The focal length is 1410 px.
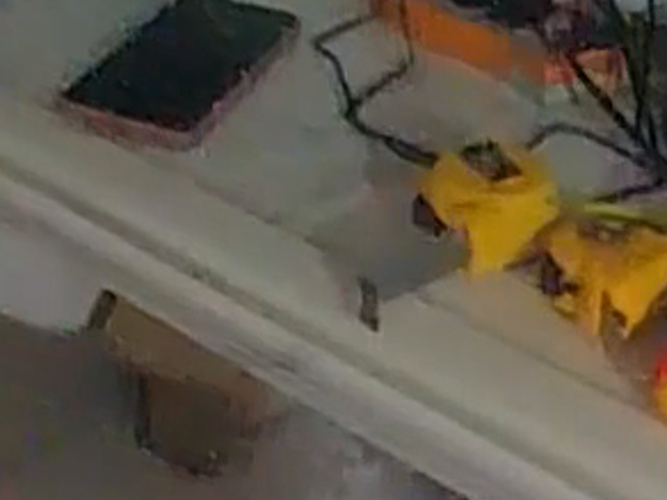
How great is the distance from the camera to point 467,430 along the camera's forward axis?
0.57 metres

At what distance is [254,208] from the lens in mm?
682

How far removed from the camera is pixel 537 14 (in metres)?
0.84

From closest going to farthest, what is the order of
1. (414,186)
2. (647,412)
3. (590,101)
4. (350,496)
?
(647,412), (414,186), (590,101), (350,496)

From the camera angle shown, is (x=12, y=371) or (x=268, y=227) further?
(x=12, y=371)

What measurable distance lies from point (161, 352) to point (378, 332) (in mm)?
345

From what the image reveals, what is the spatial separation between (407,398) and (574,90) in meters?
0.25

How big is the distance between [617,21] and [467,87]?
0.318 ft

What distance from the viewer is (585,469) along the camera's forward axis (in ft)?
1.75

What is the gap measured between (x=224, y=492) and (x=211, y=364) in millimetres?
80

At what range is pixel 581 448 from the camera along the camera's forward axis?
1.755ft

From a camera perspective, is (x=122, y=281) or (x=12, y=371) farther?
(x=12, y=371)

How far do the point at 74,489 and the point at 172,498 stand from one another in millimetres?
64

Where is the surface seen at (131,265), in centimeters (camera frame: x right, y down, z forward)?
(-9.5, 0.7, 68.5)

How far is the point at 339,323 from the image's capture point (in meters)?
0.60

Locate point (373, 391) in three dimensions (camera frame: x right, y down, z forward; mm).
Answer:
(17, 59, 595)

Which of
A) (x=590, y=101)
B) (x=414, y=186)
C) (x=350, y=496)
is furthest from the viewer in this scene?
(x=350, y=496)

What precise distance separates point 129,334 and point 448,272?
0.36 metres

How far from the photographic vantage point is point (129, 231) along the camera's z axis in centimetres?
68.4

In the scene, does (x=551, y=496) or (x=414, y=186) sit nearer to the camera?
(x=551, y=496)

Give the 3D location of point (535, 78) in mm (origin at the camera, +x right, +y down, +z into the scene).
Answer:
(112, -95, 772)

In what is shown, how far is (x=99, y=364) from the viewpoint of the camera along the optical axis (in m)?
0.92

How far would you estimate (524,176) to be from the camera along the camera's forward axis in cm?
61.3
